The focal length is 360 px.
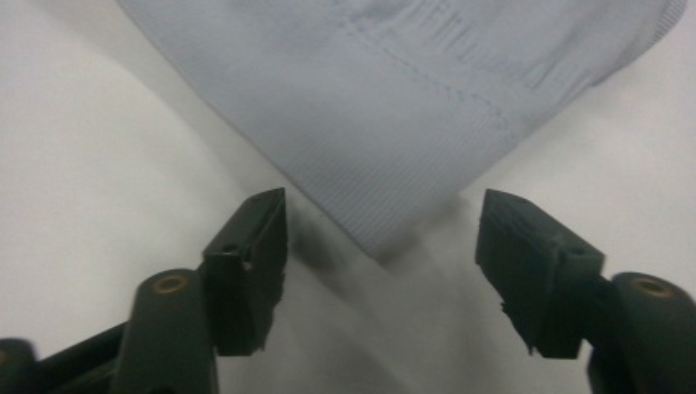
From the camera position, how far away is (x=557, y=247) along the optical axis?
0.222 ft

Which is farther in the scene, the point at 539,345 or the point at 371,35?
the point at 371,35

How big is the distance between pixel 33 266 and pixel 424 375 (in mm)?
113

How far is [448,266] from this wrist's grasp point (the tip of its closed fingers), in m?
0.030

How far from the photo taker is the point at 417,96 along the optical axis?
3.99 inches

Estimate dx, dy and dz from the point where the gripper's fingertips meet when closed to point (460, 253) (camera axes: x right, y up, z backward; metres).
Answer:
(0.029, -0.013, -0.007)

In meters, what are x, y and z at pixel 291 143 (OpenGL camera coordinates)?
(-0.015, 0.014, -0.095)

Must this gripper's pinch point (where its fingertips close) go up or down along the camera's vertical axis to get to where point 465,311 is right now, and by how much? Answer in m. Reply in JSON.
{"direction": "down", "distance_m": 0.030}

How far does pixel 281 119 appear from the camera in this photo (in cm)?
9.7

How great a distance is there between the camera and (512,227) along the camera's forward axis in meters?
0.080

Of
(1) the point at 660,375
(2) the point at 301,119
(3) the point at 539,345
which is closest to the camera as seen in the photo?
(1) the point at 660,375

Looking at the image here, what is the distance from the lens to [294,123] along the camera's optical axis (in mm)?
97

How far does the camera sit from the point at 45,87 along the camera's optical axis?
11.3cm

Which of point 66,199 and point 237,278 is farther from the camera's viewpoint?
point 66,199

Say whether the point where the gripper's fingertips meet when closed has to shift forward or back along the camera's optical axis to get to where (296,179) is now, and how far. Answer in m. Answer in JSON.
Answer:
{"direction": "back", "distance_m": 0.022}

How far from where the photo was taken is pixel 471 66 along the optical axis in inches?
4.36

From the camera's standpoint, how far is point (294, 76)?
4.05 inches

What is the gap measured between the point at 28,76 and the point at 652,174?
0.760 feet

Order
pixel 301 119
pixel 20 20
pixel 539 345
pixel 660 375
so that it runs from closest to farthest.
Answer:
pixel 660 375 → pixel 539 345 → pixel 301 119 → pixel 20 20

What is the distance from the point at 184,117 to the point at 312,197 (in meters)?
0.060

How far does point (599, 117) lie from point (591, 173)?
2.9 cm

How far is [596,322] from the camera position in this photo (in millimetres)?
64

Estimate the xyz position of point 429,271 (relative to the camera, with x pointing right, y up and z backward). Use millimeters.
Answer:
(26, -24, -115)

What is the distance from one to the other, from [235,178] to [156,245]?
0.030 meters

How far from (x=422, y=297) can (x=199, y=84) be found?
3.64 inches

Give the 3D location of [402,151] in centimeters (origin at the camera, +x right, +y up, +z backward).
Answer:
(1.5, 1.2, -9.4)
